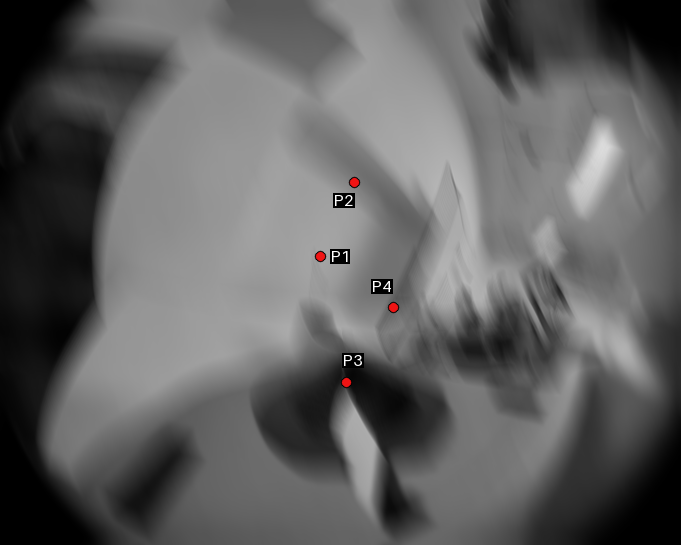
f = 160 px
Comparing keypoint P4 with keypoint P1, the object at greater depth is keypoint P4.
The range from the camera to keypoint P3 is 8 centimetres.
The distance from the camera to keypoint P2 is 75 centimetres.
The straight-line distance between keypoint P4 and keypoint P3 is 148 centimetres.
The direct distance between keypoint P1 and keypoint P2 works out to 41 centimetres.
